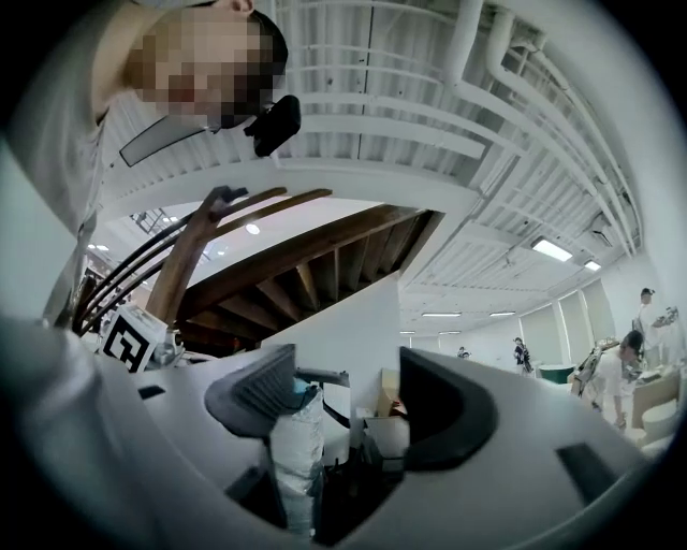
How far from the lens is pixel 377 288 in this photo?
2.241 meters

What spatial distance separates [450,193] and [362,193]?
673 millimetres

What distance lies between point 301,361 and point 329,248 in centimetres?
150.0

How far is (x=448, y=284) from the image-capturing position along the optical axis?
9.710ft

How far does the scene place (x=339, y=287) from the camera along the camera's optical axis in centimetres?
209.9

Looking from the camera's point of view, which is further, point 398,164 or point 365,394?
point 365,394

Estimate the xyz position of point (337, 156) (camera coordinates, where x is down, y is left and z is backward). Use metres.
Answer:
(-0.893, 0.060, -1.107)

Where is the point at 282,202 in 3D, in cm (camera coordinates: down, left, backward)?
(-48.1, 43.5, -104.5)

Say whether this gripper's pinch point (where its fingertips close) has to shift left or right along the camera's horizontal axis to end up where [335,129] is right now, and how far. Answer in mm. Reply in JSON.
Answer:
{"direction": "left", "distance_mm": 47}

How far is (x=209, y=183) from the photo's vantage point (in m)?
1.054

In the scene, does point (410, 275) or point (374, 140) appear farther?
point (410, 275)

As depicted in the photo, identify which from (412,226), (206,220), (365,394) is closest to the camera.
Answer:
(206,220)

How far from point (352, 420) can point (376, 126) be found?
88.77 inches

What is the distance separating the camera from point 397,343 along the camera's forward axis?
198.1 cm

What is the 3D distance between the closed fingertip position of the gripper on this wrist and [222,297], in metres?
1.008

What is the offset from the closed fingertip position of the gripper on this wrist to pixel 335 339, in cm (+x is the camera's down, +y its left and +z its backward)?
(78.9, 11.4, -180.1)

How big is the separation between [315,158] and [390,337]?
2123mm

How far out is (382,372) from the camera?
1760mm

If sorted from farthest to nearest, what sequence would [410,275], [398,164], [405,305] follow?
[405,305] > [410,275] > [398,164]

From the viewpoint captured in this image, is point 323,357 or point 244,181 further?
point 323,357

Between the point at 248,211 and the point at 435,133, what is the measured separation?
1330 mm

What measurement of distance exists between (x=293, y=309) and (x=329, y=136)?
1.662m

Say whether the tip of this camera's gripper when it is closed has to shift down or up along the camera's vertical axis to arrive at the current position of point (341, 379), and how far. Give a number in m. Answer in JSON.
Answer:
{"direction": "down", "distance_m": 0.944}

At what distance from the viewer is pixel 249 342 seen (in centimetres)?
176.3

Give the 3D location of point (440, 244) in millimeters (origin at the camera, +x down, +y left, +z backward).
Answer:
(-287, -1008, -1567)

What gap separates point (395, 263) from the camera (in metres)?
2.324

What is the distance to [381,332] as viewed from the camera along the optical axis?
201.3 centimetres
